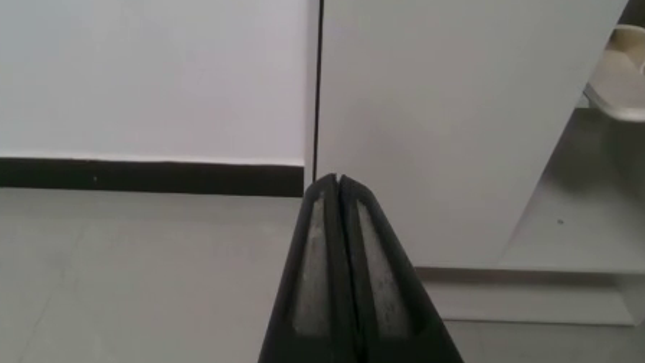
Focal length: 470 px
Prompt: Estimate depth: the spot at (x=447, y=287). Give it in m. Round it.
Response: 0.65 metres

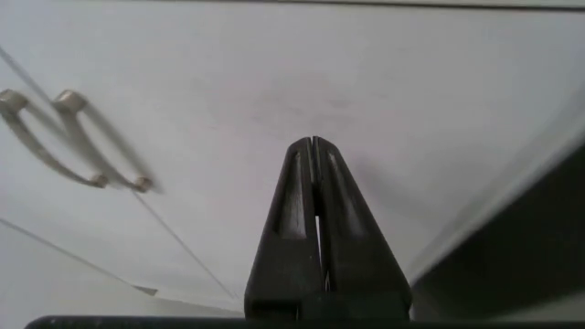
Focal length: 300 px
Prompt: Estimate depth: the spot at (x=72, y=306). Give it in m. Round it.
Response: 0.75 metres

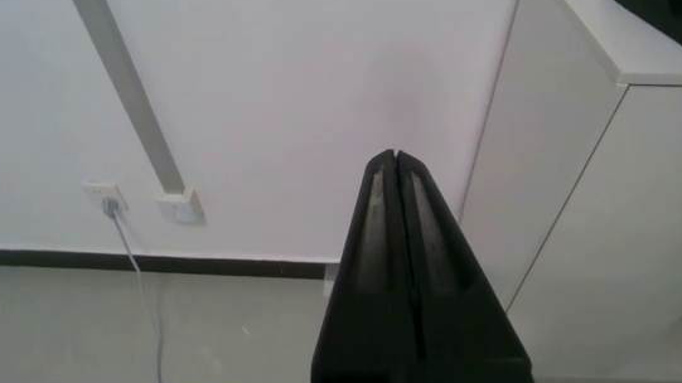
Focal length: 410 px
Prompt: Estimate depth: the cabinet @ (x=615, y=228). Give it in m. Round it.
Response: 0.36 metres

